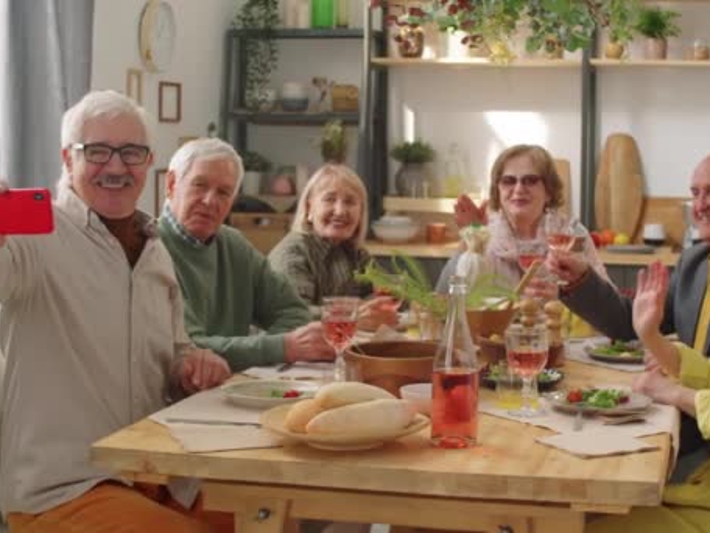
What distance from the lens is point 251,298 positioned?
345 centimetres

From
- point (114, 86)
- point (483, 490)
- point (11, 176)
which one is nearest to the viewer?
point (483, 490)

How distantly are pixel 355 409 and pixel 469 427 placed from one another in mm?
207

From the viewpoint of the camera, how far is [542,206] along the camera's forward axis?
4.14 meters

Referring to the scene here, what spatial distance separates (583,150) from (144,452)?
411 cm

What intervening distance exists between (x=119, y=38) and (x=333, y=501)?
334 cm

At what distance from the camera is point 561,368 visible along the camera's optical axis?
2838mm

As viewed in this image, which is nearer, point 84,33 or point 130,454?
point 130,454

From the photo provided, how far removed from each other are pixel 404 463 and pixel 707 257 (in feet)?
5.08

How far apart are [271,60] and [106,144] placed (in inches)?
144

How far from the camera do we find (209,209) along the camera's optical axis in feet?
10.7

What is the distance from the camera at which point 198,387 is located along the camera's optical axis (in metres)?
2.62

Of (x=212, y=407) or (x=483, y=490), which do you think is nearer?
(x=483, y=490)

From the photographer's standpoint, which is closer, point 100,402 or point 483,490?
point 483,490

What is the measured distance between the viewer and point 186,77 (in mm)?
5662

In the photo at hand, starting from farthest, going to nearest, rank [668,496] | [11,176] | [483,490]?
1. [11,176]
2. [668,496]
3. [483,490]

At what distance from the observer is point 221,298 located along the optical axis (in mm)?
3378

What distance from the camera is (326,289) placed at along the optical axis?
3.89 meters

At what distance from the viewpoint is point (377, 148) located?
20.2 feet

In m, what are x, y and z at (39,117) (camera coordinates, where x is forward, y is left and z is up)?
(4.12, 1.01, 0.48)

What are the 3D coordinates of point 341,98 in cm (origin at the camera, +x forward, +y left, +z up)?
(605, 6, 79)

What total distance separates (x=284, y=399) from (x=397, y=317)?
906mm

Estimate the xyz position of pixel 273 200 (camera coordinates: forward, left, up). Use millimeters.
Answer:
(6053, 386, 313)
